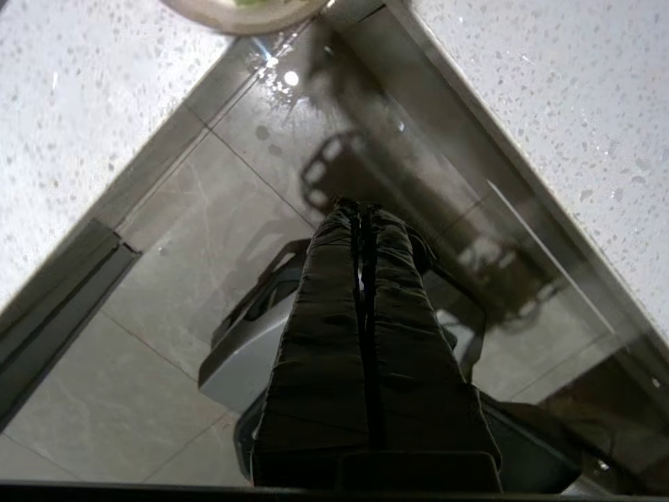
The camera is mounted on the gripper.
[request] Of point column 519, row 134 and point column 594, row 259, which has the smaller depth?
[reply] point column 519, row 134
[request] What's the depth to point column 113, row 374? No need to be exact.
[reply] 1.36 meters
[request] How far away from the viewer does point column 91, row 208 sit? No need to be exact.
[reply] 0.29 meters
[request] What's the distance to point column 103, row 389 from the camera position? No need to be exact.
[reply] 1.38 meters
